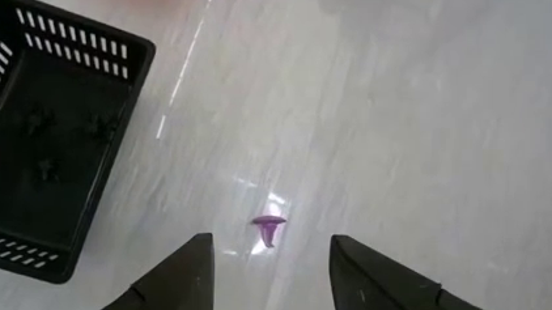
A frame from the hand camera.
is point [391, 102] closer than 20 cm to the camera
No

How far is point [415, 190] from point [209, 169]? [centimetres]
16.3

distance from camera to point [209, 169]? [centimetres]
30.8

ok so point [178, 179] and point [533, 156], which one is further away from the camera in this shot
point [533, 156]

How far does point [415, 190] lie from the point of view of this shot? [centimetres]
34.5

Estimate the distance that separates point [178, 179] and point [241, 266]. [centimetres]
7.7

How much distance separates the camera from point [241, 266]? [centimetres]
29.8

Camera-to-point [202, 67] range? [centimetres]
32.5

